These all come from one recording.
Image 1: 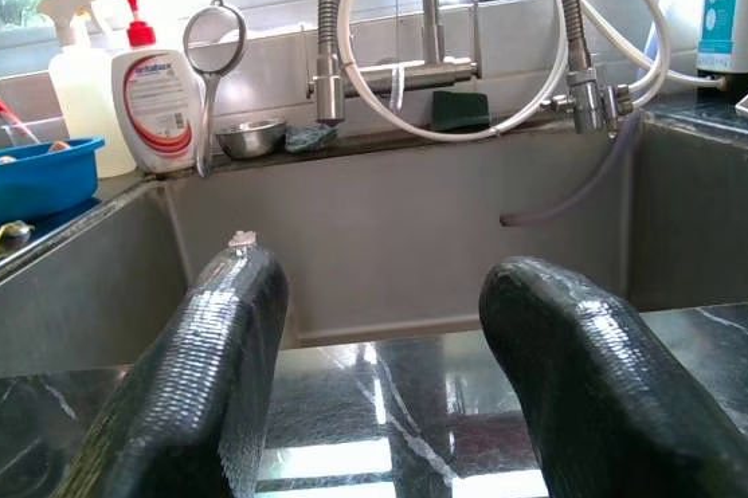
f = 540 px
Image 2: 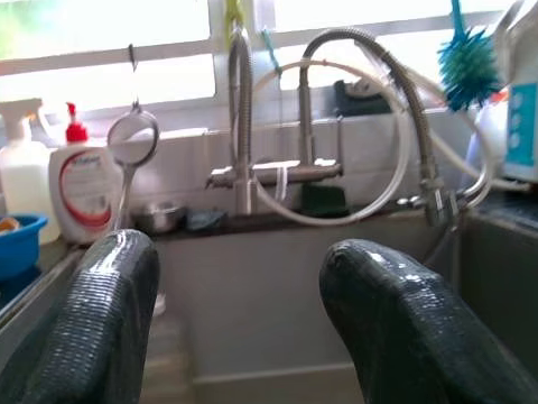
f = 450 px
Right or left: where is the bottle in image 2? Left
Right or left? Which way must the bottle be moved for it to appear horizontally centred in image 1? Right
